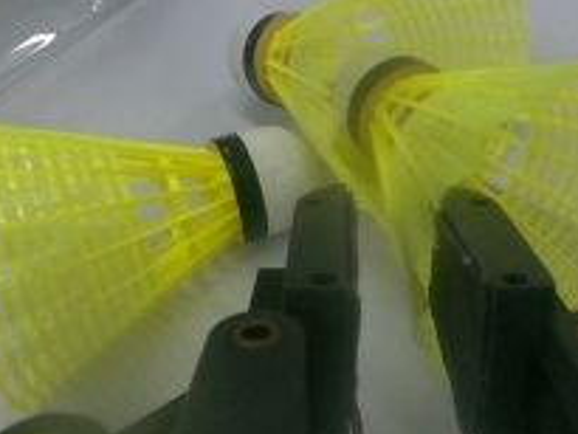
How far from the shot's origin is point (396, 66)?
11.7 centimetres

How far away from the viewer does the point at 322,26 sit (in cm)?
14.0

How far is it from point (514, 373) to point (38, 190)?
91mm

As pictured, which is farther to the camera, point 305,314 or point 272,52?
point 272,52

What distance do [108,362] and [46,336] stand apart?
0.105 ft

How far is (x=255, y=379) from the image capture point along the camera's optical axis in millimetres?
64

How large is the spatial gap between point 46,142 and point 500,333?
9.7cm

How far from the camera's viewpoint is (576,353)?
6.4 centimetres

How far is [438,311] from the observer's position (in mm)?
92

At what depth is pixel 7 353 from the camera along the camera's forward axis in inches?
4.50

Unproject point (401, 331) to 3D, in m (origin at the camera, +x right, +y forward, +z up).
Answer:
(0.025, 0.132, -0.025)

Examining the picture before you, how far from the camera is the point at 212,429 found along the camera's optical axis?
58mm

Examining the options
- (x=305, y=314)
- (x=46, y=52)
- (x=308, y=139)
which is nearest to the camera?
(x=305, y=314)

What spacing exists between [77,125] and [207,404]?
0.163 meters

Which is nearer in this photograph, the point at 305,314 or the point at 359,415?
the point at 305,314

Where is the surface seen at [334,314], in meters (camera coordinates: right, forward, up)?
(0.006, 0.076, -0.012)

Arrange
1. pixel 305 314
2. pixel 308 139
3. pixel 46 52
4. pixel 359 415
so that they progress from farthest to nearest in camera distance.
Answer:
pixel 46 52 > pixel 308 139 > pixel 359 415 > pixel 305 314

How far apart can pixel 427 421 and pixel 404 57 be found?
0.073 m

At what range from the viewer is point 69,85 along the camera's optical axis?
219mm

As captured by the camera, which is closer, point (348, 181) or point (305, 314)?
point (305, 314)

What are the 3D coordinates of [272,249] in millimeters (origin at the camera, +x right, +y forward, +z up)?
(-4, 154, -8)

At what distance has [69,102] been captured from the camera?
213 millimetres

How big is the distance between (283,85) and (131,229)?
55 mm
